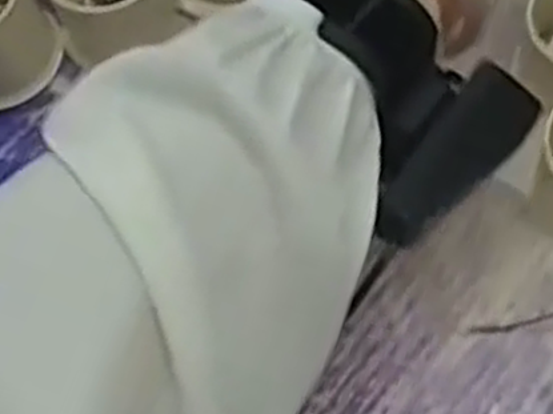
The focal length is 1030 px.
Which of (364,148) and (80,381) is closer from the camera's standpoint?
(80,381)

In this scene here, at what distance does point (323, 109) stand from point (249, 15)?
4.1 cm

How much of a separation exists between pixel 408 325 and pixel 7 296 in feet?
0.577

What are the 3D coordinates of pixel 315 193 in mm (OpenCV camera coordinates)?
(12, -4, 321)

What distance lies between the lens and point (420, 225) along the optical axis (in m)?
0.363

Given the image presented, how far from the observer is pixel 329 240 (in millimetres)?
326

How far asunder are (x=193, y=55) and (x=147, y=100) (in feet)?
0.064

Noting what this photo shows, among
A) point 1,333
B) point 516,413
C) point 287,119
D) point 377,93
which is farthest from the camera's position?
point 516,413

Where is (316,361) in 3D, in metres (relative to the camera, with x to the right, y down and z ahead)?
(0.013, 0.051, 0.341)

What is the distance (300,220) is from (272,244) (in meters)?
0.011

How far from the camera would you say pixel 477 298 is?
0.412 metres

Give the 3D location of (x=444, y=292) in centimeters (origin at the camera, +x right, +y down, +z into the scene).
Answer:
(6.8, 3.5, 41.6)

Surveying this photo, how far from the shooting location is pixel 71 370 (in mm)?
284

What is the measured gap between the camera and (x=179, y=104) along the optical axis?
31.1cm

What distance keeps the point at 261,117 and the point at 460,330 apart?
14.7 centimetres

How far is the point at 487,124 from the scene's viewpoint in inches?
14.33

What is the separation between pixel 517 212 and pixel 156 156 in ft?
0.590

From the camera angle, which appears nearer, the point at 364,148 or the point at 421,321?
the point at 364,148

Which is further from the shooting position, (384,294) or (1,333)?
(384,294)

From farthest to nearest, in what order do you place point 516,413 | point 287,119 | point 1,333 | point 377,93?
1. point 516,413
2. point 377,93
3. point 287,119
4. point 1,333

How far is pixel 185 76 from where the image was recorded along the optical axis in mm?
312

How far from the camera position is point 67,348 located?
0.286 metres

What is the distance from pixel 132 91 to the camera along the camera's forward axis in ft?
1.031
